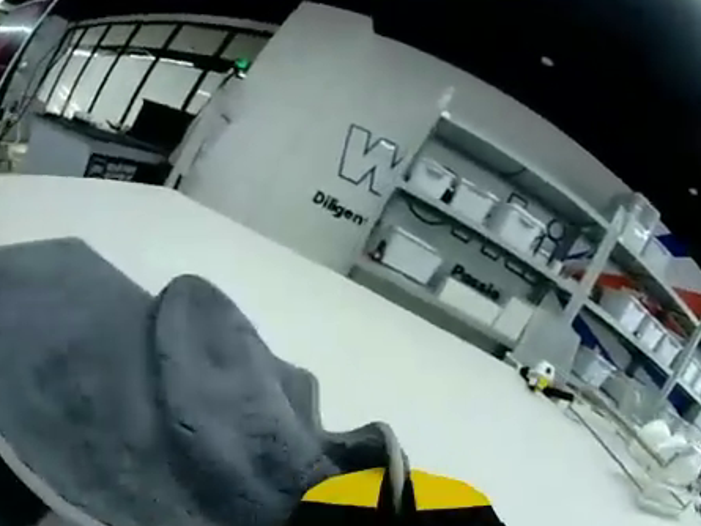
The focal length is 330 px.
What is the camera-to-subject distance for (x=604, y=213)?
2312mm

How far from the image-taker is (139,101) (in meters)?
3.486

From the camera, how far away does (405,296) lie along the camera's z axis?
8.422 feet

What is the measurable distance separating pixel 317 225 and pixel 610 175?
2821mm

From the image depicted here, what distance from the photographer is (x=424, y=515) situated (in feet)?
0.221

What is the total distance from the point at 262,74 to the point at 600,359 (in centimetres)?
376.4

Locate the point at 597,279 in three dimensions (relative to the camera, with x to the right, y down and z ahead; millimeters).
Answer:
(2257, 64, 2464)

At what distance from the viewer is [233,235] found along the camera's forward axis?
2.898 ft

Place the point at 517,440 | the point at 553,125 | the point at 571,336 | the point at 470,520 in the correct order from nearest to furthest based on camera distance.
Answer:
the point at 470,520 → the point at 517,440 → the point at 571,336 → the point at 553,125

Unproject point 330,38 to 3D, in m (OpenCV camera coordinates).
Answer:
(-0.245, -2.081, 2.560)

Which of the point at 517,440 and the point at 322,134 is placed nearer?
the point at 517,440

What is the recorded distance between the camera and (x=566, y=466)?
0.416 m

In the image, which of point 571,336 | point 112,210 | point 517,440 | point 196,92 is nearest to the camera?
point 517,440

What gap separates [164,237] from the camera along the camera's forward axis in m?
0.608

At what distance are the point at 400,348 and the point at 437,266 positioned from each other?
5.780 feet

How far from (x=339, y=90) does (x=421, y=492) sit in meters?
3.003

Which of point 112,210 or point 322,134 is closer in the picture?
point 112,210

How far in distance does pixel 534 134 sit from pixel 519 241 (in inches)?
49.33

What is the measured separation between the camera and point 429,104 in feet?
8.544

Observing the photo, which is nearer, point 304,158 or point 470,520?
point 470,520

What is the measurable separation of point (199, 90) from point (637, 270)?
4.936 m

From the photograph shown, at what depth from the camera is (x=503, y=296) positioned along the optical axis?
2.639 meters

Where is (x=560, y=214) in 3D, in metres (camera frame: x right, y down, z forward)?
(1.767, -0.481, 2.448)
